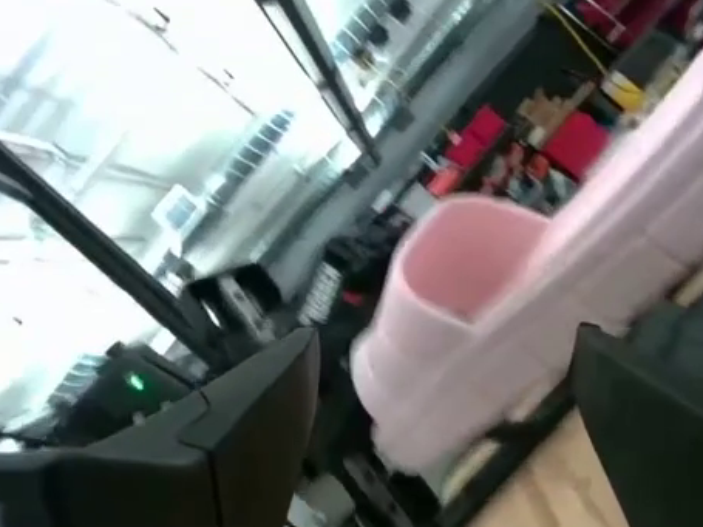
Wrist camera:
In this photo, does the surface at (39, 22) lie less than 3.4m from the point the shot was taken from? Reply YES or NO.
YES.

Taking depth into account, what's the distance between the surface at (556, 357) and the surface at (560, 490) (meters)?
Approximately 0.5m.

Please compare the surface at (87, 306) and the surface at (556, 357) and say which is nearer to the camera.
The surface at (556, 357).

